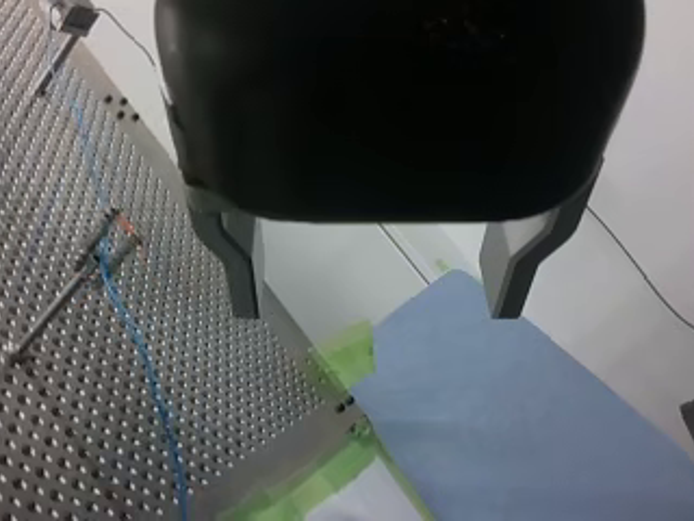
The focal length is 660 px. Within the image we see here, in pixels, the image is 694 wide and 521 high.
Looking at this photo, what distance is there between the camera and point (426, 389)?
1073mm

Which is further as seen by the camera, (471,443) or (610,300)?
(610,300)

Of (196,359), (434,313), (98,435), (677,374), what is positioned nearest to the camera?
(98,435)

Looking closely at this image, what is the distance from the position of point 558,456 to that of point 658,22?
0.793 m

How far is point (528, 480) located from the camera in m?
1.014

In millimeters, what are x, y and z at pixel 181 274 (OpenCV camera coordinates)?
(-196, 17, 771)

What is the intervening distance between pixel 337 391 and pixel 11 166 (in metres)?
0.463

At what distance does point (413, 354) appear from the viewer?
1118 millimetres

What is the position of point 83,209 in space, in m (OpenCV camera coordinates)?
(-0.291, -0.056, 0.721)

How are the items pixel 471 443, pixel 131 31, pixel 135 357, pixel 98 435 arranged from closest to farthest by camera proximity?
1. pixel 98 435
2. pixel 135 357
3. pixel 471 443
4. pixel 131 31

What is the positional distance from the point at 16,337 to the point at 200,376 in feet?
0.630

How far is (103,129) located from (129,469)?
49.4cm

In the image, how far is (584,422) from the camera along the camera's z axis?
1.118 meters

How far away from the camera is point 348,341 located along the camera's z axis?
2.877 ft

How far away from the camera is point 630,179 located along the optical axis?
1.289 metres

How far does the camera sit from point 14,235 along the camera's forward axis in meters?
0.622

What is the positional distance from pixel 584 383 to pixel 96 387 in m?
0.884

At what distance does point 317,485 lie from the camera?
70.2cm

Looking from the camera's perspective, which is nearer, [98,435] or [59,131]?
[98,435]

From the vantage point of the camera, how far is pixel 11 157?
69.4 centimetres

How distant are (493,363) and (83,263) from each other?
32.29 inches

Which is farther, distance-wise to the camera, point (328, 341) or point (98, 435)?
point (328, 341)

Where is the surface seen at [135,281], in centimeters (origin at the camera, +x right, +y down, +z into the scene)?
(-22.9, 2.2, 70.6)
